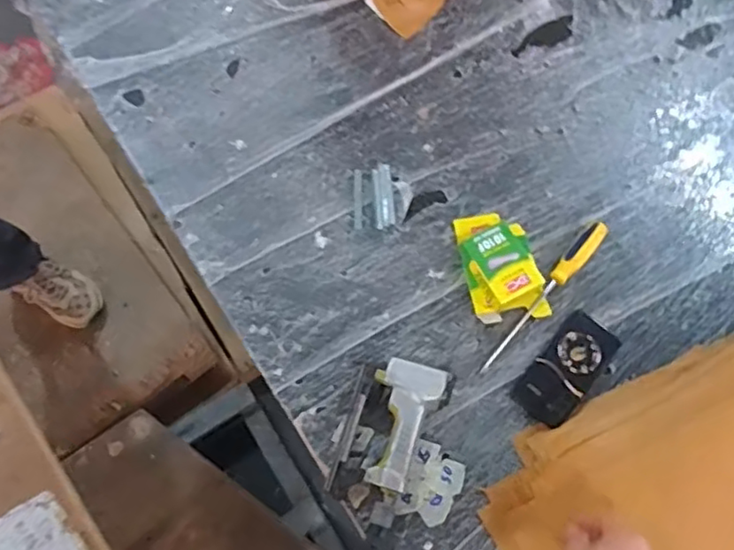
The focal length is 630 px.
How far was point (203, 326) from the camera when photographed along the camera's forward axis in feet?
5.28

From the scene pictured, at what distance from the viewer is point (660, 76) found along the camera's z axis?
41.52 inches

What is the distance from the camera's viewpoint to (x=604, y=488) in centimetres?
71.8

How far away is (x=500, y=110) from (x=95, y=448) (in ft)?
3.38

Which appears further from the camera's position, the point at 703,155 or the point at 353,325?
the point at 703,155

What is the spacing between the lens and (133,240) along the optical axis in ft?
5.35

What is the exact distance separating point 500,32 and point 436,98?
0.17 metres

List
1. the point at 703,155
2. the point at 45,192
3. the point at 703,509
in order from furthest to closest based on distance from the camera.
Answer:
the point at 45,192 → the point at 703,155 → the point at 703,509

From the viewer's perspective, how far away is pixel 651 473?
726mm

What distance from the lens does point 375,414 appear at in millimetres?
869

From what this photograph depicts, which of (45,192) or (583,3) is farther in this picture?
(45,192)

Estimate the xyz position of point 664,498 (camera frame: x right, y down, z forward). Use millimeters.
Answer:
(341, 256, 726)

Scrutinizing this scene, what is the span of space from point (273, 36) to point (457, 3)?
32.5cm

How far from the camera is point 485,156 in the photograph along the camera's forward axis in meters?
1.01

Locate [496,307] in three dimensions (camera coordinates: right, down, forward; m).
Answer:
(0.186, 0.046, 0.908)

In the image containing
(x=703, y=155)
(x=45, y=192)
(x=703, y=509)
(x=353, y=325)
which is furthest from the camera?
(x=45, y=192)

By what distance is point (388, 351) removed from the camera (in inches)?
35.47

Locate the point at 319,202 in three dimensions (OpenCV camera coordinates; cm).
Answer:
(-7.2, -11.0, 96.9)

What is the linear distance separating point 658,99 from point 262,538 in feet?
3.56

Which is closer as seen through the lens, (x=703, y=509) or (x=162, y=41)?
(x=703, y=509)

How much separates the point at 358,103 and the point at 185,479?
0.83m

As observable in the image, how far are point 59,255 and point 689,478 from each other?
53.02 inches

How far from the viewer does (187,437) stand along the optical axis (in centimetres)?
145.5
